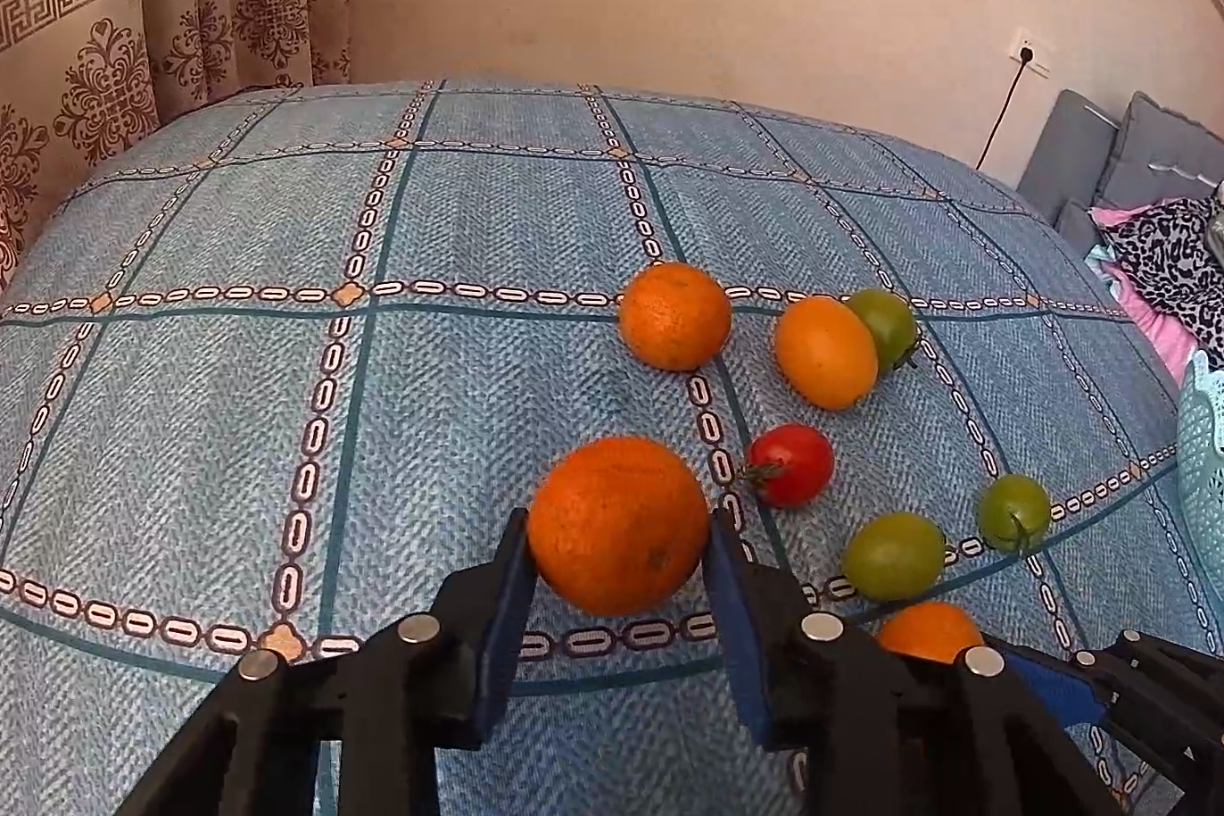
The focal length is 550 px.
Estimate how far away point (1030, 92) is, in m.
0.966
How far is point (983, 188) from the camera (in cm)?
40.5
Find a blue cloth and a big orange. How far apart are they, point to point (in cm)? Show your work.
Blue cloth: at (266, 428), depth ≈ 14.4 cm
Big orange: at (618, 524), depth ≈ 10.0 cm
Gap across the image ≈ 10.8 cm
Depth gap = 14.4 - 10.0 = 4.4 cm
Straight-line distance = sqrt(gap across the image^2 + depth gap^2) = sqrt(10.8^2 + 4.4^2) = 11.7 cm
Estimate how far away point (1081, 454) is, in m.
0.200
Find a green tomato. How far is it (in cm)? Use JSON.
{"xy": [888, 328], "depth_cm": 19.5}
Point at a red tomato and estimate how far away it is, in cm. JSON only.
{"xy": [788, 464], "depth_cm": 15.1}
